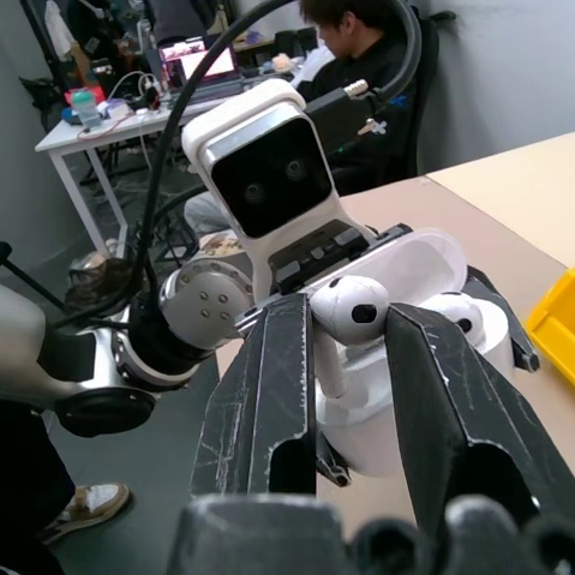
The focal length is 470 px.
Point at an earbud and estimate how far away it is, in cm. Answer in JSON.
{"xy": [351, 305], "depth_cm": 9.8}
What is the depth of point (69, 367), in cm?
30.9
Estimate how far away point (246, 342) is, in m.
0.079
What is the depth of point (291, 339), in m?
0.077
